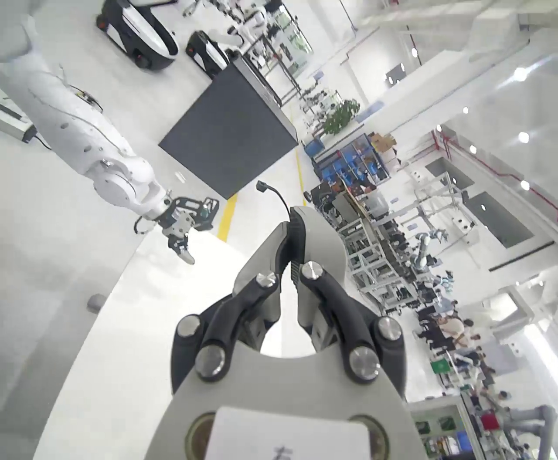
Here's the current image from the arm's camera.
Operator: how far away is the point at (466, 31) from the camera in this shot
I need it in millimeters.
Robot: 4668 millimeters
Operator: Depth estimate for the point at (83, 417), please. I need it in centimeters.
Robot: 30.0 centimeters
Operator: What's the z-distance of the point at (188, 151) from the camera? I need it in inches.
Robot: 69.0 inches
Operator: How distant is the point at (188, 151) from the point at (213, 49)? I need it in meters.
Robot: 2.465 meters
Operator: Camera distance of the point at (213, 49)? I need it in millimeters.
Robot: 3078 millimeters
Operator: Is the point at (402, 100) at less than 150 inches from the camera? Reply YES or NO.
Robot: NO
